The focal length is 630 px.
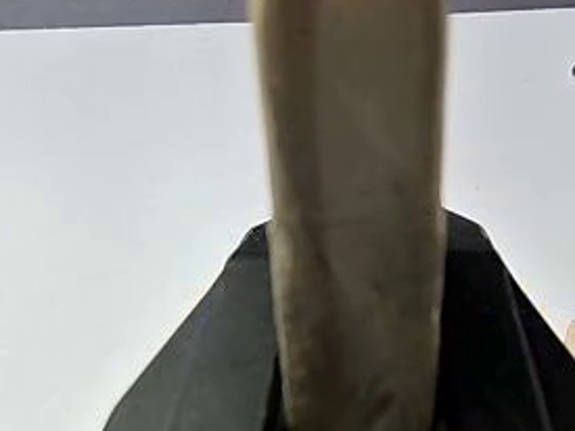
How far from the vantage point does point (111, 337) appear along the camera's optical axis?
7.71 inches

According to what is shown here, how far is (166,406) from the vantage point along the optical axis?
62 millimetres

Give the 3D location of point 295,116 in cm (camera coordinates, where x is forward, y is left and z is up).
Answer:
(5.0, -0.1, 0.8)

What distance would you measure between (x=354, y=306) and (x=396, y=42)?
23mm

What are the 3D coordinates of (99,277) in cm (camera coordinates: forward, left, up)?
(21.8, 6.0, -1.9)

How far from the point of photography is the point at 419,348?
58 millimetres

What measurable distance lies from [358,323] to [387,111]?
1.9cm

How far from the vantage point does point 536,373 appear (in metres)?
0.061

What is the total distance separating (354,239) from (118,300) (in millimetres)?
167

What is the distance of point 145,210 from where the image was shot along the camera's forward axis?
0.244 metres

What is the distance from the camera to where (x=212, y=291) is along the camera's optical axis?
0.073 metres

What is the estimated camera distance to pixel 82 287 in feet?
0.707

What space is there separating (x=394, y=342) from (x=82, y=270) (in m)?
0.180

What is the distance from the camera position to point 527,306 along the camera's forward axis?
0.218ft

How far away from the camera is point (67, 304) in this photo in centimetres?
21.0

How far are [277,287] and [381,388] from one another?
0.53 inches

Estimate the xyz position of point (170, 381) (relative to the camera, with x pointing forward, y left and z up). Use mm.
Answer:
(64, 11, -16)
